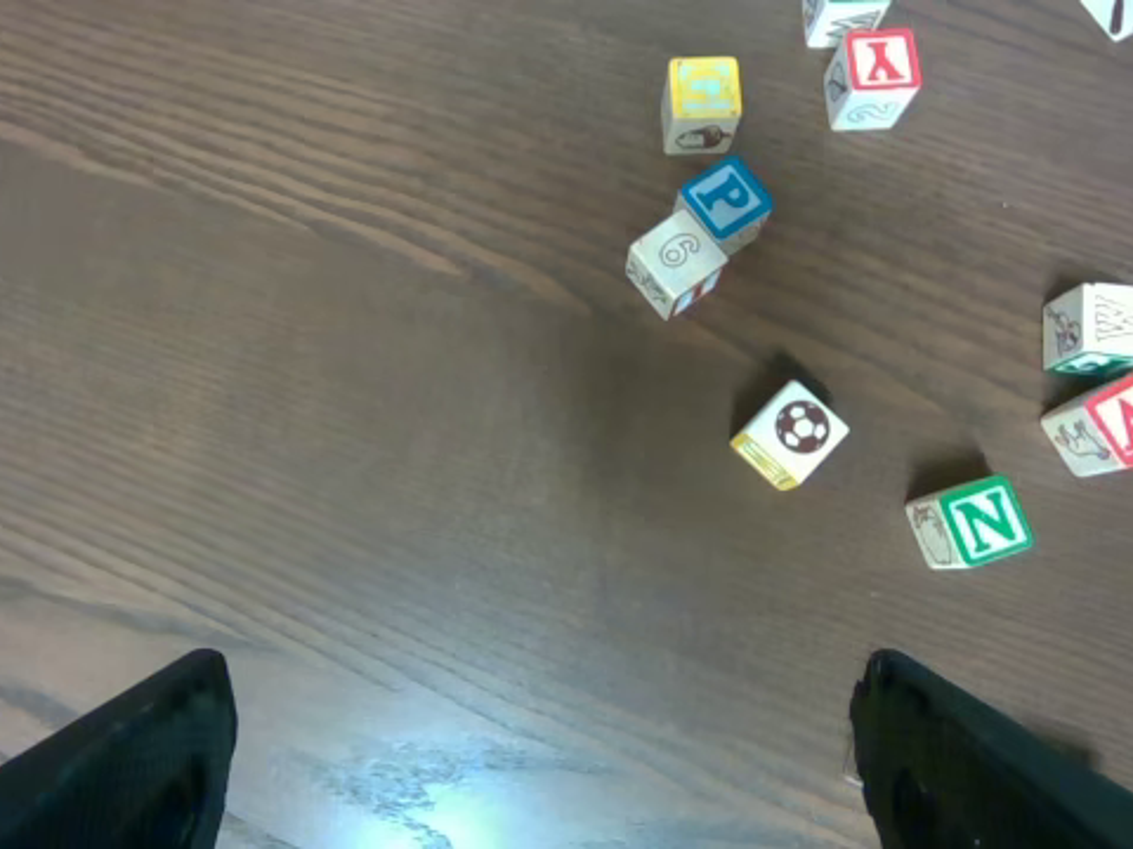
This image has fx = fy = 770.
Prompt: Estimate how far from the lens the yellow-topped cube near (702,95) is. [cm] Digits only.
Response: 33.6

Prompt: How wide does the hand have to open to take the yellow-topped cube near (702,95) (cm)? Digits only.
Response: 3.3

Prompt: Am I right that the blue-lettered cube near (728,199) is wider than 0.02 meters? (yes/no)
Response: yes

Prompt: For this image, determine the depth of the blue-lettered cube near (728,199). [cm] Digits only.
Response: 32.5

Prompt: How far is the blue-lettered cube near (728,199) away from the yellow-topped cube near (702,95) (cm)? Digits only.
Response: 5.1

